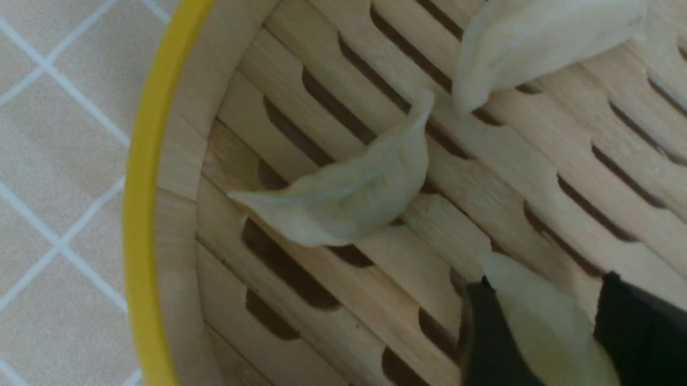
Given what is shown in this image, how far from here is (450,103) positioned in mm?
138

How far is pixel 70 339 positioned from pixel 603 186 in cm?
16.1

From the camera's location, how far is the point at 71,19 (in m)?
0.16

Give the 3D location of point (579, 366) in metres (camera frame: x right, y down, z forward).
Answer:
(0.052, 0.038, 0.111)

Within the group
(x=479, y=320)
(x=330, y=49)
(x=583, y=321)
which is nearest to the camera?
(x=479, y=320)

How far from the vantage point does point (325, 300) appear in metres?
0.13

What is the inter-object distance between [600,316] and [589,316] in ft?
0.08

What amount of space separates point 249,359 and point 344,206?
0.05m

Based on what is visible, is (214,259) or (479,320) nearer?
(479,320)

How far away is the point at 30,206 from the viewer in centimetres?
15.2

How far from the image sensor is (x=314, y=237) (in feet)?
0.39

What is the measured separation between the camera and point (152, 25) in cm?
16.0

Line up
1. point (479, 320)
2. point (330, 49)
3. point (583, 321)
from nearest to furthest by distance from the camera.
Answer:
point (479, 320), point (583, 321), point (330, 49)

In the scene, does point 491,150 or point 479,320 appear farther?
point 491,150

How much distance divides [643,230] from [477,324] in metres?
0.07

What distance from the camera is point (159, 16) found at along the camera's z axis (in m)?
0.16

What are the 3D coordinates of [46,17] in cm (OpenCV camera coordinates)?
(-10.3, -6.2, 16.3)

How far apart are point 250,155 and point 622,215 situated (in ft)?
0.34

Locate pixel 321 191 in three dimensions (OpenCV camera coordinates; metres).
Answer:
(-0.008, -0.003, 0.115)

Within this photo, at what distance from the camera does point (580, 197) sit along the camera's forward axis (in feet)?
0.44

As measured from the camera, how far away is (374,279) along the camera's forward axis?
0.13 metres

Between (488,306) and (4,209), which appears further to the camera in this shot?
(4,209)
